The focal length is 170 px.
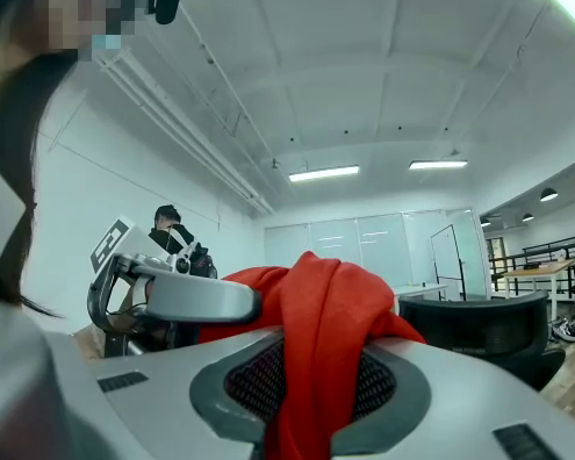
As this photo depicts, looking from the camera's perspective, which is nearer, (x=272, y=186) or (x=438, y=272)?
(x=438, y=272)

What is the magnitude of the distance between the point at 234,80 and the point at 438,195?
190.35 inches

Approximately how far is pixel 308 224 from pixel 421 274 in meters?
2.87

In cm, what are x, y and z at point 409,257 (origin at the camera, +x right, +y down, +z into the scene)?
(269.4, 60.4, 330.4)

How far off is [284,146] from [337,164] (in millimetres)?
1245

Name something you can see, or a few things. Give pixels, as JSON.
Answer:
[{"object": "clothing", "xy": [326, 300]}]

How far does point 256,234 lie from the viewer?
4.41 metres

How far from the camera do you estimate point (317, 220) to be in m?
4.07

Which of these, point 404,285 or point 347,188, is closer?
point 404,285

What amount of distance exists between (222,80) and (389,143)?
315.4 cm

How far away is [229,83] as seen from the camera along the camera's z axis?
1511mm

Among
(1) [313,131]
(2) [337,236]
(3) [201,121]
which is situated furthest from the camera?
(2) [337,236]

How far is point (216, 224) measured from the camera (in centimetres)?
306.8

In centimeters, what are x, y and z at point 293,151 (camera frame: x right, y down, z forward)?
(9.7, -163.0, 348.2)

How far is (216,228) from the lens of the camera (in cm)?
304.8

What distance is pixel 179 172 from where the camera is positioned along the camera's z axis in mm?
2408

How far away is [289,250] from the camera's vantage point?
13.469ft

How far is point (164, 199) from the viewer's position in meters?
2.10
